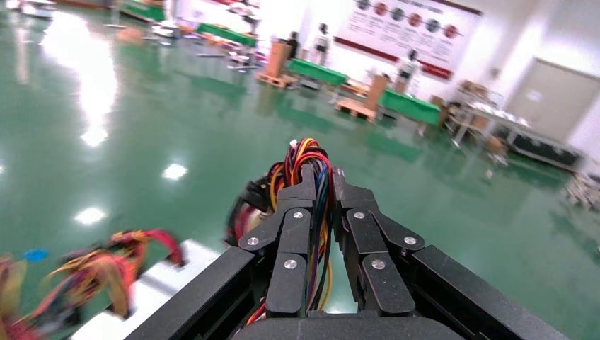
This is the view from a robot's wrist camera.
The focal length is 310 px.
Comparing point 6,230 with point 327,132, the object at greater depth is point 327,132.
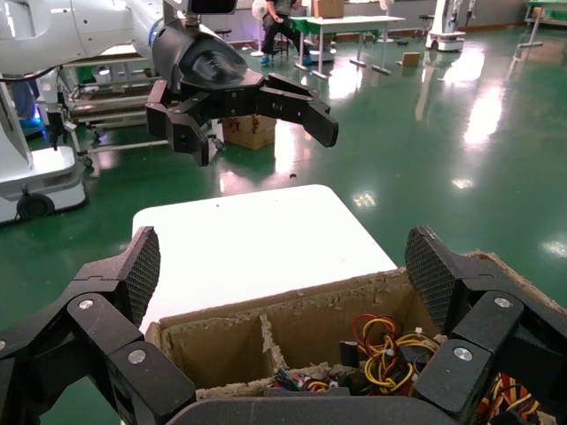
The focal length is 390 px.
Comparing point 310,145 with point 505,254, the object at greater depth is point 310,145.
